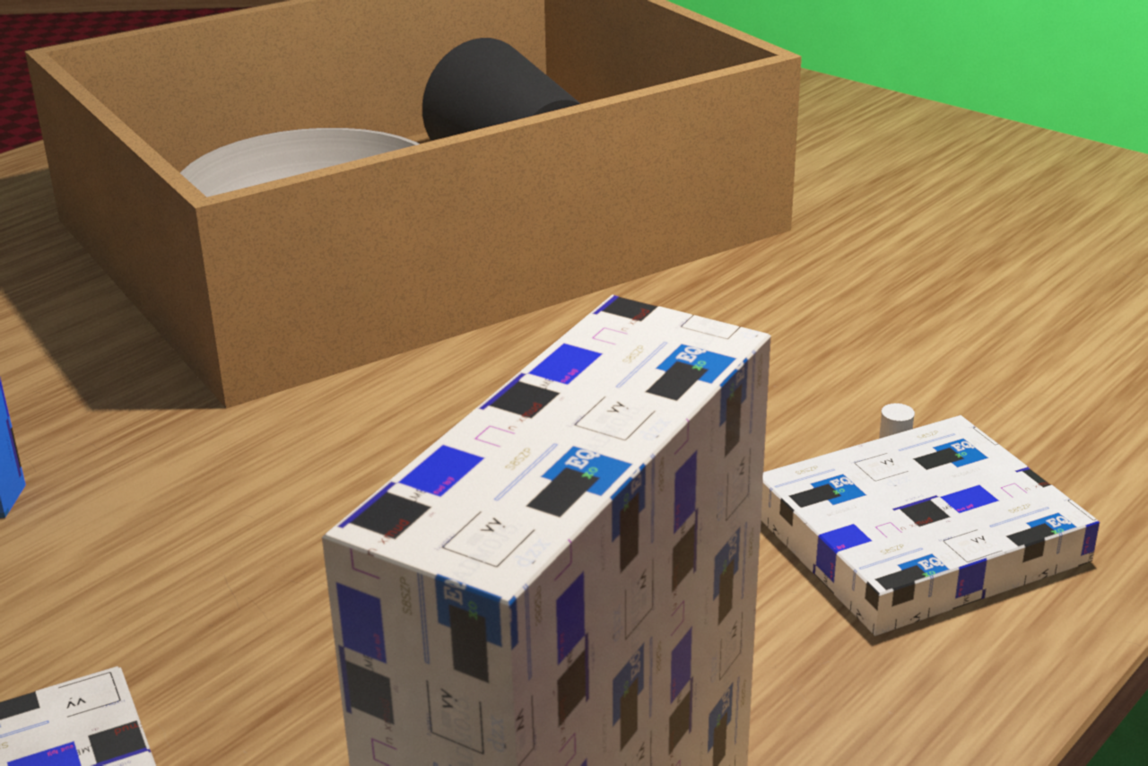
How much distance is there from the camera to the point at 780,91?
984 millimetres

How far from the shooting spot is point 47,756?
1.976 feet

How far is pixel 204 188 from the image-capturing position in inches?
39.85

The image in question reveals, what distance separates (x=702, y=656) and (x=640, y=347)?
0.11 meters

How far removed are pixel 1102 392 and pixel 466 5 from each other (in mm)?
562

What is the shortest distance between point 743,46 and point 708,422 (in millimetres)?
577

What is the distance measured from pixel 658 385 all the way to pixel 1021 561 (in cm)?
29.0

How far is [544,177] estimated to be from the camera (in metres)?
0.91

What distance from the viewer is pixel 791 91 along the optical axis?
98.9cm

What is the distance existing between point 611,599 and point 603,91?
2.529 feet

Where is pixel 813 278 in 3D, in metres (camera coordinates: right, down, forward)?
(0.151, -0.066, 0.981)

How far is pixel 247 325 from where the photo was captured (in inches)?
33.17

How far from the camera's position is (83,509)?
778 mm

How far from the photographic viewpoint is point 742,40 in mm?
1011

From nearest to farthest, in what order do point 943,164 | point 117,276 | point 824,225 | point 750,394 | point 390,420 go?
1. point 750,394
2. point 390,420
3. point 117,276
4. point 824,225
5. point 943,164

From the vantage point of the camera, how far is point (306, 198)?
32.66 inches

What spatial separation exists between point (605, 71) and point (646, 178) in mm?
233

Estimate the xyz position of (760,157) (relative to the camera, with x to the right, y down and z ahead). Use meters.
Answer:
(0.119, -0.144, 0.999)

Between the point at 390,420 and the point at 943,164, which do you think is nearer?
the point at 390,420

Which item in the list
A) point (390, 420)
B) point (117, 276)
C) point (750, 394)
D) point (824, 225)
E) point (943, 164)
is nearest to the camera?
point (750, 394)

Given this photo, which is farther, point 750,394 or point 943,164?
point 943,164

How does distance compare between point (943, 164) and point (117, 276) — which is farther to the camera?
point (943, 164)

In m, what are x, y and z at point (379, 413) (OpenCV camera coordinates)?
(-0.106, 0.016, 0.851)
